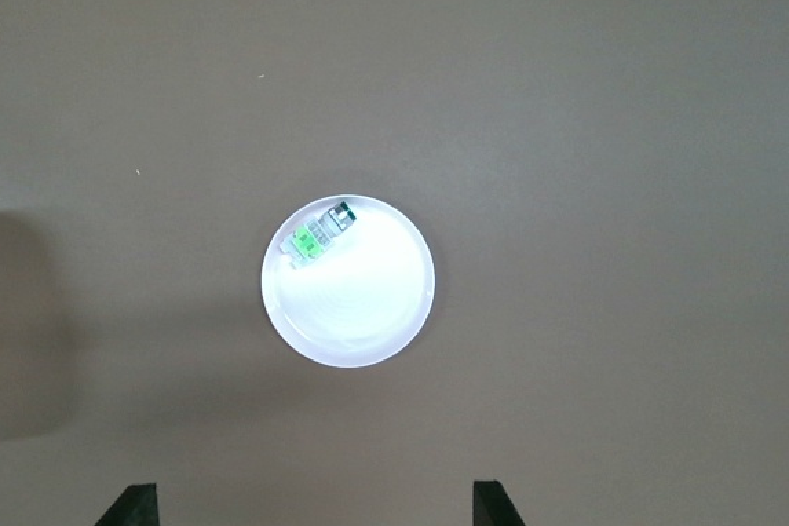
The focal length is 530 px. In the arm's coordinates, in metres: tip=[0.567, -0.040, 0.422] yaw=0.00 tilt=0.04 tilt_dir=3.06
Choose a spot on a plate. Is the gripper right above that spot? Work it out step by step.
Plate: pixel (350, 309)
Spot straight below the gripper: (353, 309)
Gap right in the picture ≈ -0.004 m
Gap up in the picture ≈ 0.000 m
Picture right, in the arm's axes = (cos(yaw), sin(yaw)) = (cos(0.00), sin(0.00)) = (1.000, 0.000)
Picture up, in the arm's axes = (-sin(yaw), cos(yaw)) = (0.000, 1.000)
Move = gap right * picture right + gap up * picture up = -0.004 * (1.000, 0.000) + 0.000 * (0.000, 1.000) = (-0.004, 0.000) m
New position = tip + move = (0.567, -0.040) + (-0.004, 0.000) = (0.563, -0.040) m
Distance to move = sqrt((-0.004)^2 + 0.000^2) = 0.004 m
Lined up (within 0.02 m)? 0.004 < 0.02, so yes
